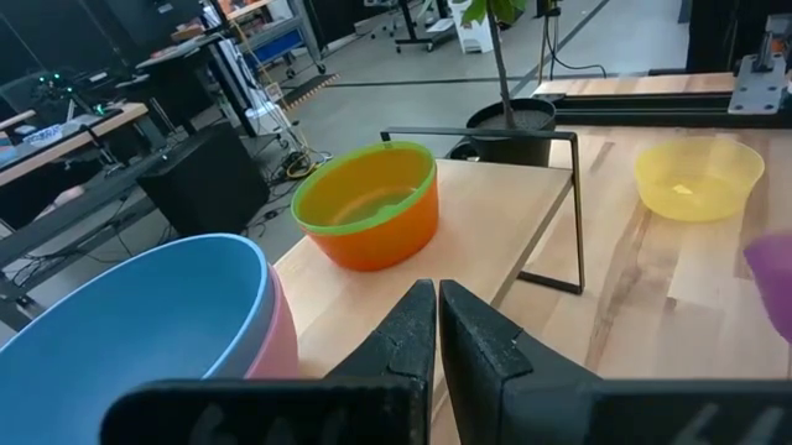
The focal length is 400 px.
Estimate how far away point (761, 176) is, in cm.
46.1
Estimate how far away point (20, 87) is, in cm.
277.4
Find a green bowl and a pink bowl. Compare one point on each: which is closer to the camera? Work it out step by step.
Green bowl: at (360, 187), depth ≈ 36.7 cm
Pink bowl: at (284, 340), depth ≈ 19.5 cm
Comparison: 19.5 < 36.7
Closer: pink bowl
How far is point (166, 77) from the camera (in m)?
2.90
